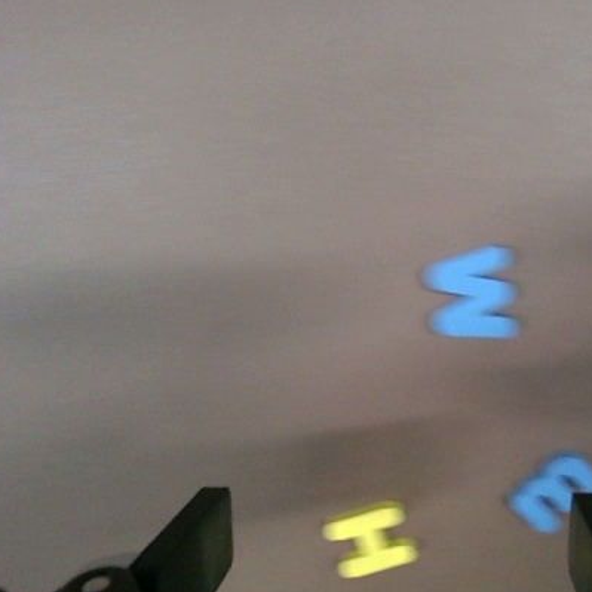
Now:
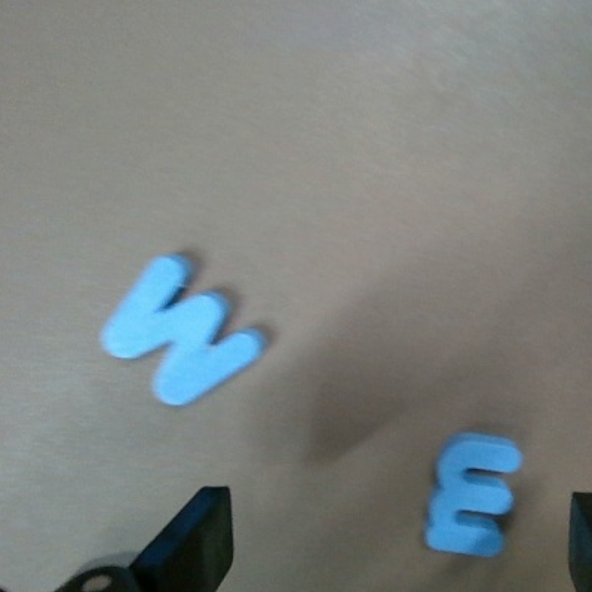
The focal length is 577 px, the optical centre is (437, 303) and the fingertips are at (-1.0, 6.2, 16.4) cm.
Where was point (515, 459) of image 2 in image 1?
[584, 472]
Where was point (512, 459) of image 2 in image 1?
[582, 472]
